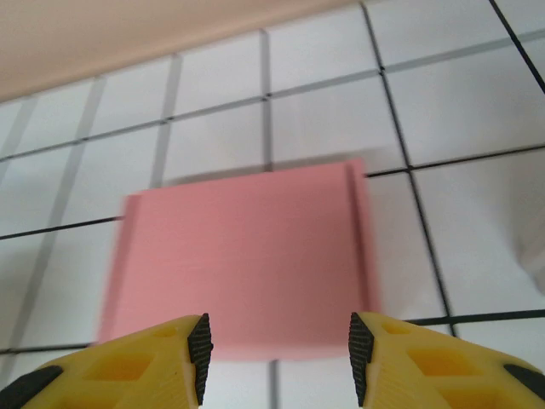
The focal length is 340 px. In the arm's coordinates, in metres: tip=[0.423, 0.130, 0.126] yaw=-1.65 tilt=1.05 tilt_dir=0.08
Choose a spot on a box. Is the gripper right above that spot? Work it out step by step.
Box: pixel (238, 255)
Going straight down, the gripper lands at: (334, 375)
Offset right in the picture: about -0.041 m
Offset up in the picture: about 0.058 m
Picture right, in the arm's axes = (cos(yaw), sin(yaw)) = (cos(-1.65), sin(-1.65)) = (-0.079, -0.997)
Picture up, in the arm's axes = (-sin(yaw), cos(yaw)) = (0.997, -0.079)
Move = offset right * picture right + offset up * picture up = -0.041 * (-0.079, -0.997) + 0.058 * (0.997, -0.079) = (0.061, 0.036) m
Goal = tip + move = (0.423, 0.130) + (0.061, 0.036) = (0.484, 0.166) m
Distance to move = sqrt(0.061^2 + 0.036^2) = 0.071 m
Lined up (within 0.02 m)? 0.071 >= 0.02, so no
